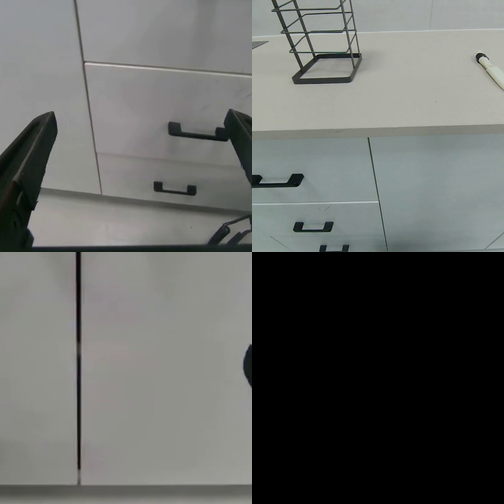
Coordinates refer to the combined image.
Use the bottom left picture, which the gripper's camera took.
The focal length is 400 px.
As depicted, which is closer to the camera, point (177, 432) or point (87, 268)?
point (87, 268)

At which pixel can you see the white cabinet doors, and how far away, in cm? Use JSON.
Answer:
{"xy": [81, 317], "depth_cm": 33.8}

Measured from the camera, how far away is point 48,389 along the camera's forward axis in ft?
1.34

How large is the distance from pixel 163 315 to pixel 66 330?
8.4cm

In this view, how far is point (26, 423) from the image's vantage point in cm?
45.3

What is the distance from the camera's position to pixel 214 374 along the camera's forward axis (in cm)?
40.5

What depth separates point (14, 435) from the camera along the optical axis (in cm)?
47.2

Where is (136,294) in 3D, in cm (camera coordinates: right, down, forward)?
(0.7, -6.7, 32.5)

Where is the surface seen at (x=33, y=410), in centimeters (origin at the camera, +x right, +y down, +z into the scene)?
(-10.3, 3.7, 43.5)

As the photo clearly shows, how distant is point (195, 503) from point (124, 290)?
425 mm

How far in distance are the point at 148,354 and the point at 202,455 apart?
200 millimetres

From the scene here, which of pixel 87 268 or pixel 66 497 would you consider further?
pixel 66 497

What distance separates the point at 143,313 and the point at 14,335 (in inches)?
4.57

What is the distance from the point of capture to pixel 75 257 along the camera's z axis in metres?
0.29

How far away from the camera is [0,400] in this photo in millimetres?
419

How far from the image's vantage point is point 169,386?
0.41 metres

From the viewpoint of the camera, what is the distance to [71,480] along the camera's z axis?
565 mm

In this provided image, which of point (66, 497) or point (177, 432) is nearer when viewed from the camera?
point (177, 432)
